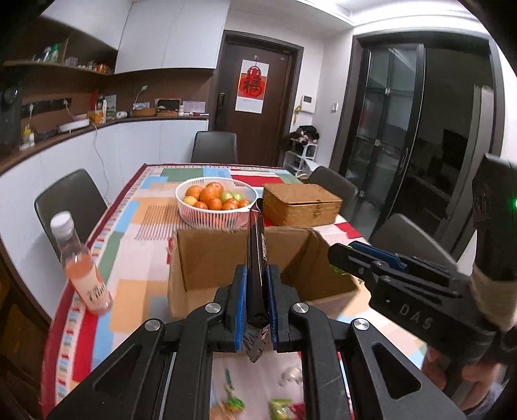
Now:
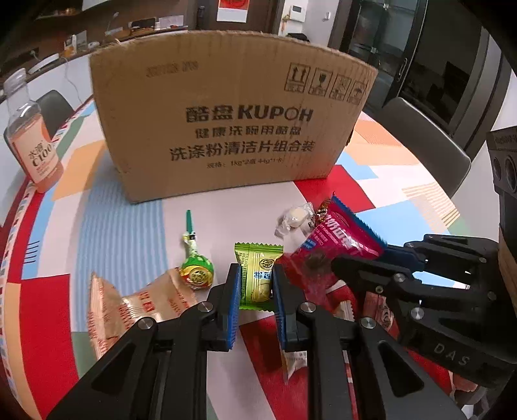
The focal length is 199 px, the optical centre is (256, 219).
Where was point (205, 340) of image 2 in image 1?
on the gripper
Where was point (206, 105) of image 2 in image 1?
hidden
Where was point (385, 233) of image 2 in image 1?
hidden
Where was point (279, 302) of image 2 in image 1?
on the gripper
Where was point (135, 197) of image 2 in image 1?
hidden
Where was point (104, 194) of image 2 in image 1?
hidden
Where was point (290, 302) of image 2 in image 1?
on the gripper
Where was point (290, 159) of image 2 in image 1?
hidden
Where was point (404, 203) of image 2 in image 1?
hidden
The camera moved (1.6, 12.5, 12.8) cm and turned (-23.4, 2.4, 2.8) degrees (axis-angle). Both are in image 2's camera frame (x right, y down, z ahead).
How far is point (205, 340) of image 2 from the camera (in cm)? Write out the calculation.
Same point in image 1: it moves with the camera, so can't triangulate
Depth ~ 6.5 cm
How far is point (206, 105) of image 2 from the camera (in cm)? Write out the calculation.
Same point in image 1: hidden, so can't triangulate
Depth ~ 12.0 cm
